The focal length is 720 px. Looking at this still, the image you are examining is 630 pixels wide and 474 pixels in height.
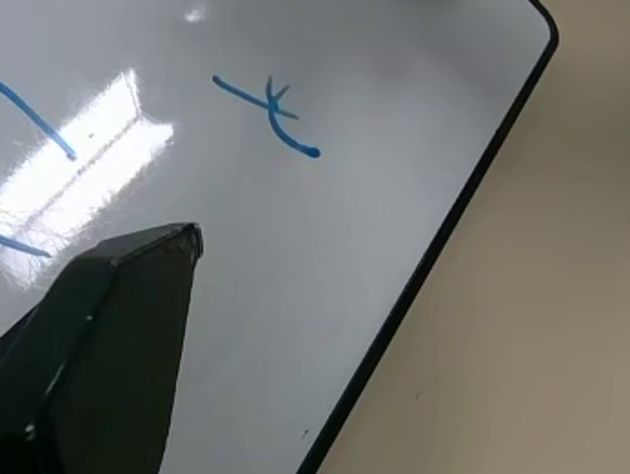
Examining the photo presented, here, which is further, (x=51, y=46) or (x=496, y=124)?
(x=496, y=124)

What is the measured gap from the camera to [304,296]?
20.4 cm

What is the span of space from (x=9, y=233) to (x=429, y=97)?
14.3cm

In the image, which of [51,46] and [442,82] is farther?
[442,82]

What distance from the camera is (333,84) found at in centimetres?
23.0

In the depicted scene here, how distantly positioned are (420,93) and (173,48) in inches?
3.46

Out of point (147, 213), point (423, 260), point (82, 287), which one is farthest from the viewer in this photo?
point (423, 260)

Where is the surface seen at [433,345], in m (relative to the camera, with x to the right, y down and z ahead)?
(0.036, 0.033, 0.218)

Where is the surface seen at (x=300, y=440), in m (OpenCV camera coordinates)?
(-0.003, 0.053, 0.191)

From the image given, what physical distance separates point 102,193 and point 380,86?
10.1cm

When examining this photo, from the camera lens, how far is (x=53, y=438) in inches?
2.52

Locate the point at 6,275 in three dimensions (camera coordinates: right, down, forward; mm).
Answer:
(-70, 8, 170)

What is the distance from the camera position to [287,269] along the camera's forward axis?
0.668 ft

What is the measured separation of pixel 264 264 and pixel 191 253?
0.095m

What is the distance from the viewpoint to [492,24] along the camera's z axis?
0.278m

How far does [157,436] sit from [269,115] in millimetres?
141

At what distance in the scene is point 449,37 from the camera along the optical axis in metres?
0.264

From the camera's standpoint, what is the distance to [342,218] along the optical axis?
0.217 metres

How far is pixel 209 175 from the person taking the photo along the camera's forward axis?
201 mm

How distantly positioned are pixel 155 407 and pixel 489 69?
218 millimetres

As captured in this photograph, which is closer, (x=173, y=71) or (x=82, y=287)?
(x=82, y=287)

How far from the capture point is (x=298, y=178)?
214 millimetres

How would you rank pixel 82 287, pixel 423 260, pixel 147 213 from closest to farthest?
pixel 82 287
pixel 147 213
pixel 423 260
